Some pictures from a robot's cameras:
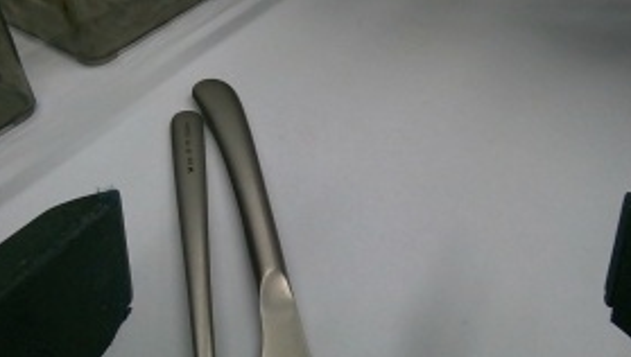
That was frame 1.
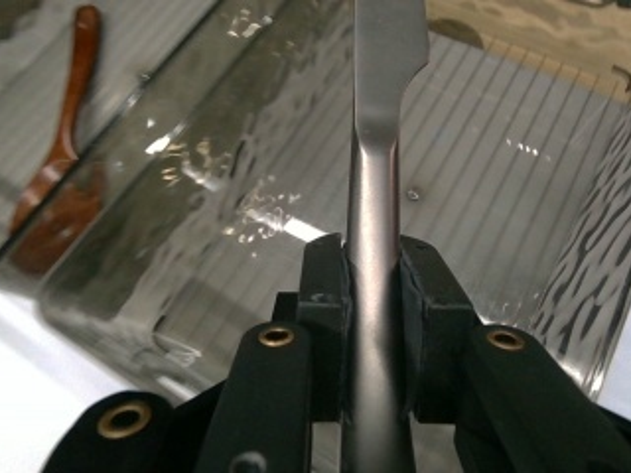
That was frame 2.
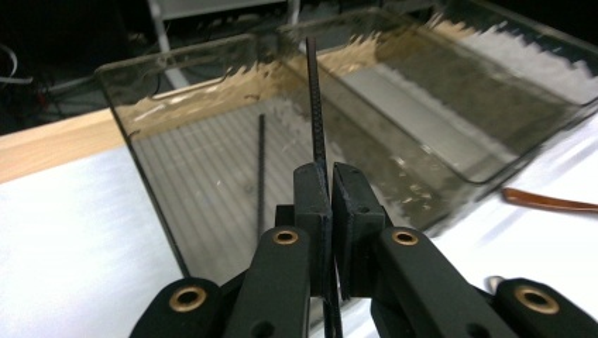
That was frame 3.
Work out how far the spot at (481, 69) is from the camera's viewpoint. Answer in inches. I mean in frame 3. 12.8
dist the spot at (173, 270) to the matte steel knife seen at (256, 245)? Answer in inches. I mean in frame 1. 1.1
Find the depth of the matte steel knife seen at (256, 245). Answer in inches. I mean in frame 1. 6.6
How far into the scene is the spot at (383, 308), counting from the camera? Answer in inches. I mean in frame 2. 3.6
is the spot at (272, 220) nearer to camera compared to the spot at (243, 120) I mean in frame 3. Yes.
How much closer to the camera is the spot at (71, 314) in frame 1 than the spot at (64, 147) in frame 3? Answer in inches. 9.6
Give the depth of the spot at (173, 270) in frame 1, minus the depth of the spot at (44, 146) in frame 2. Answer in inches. -3.3
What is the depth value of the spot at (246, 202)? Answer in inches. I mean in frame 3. 10.8
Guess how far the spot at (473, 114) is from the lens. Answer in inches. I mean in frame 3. 13.9
